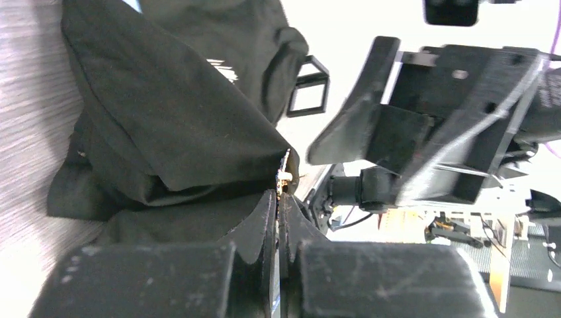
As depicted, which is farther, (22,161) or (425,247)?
(22,161)

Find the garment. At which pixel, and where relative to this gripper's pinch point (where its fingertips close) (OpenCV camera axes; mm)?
(172, 112), offset (-65, -48, 30)

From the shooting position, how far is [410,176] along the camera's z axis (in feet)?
0.495

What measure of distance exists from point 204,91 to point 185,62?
22 millimetres

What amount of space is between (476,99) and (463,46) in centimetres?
5.2

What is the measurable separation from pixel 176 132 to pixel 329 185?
46.4 cm

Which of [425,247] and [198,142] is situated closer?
[425,247]

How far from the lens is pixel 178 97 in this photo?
178mm

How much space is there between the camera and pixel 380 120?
232mm

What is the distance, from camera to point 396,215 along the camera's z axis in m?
1.012

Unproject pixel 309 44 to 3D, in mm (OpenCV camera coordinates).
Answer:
(61, -240, 596)

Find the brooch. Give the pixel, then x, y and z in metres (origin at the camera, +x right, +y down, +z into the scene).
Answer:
[286, 175], at (0.003, 0.008, 0.150)

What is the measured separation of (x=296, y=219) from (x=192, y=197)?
118mm

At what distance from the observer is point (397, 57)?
8.68 inches

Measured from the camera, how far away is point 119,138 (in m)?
0.187

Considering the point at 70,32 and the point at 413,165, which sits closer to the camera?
the point at 413,165

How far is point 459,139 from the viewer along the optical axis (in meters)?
0.158

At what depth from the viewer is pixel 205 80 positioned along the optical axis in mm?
177

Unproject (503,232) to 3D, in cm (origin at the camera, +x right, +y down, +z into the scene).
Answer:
(73.1, 23.7, 92.9)
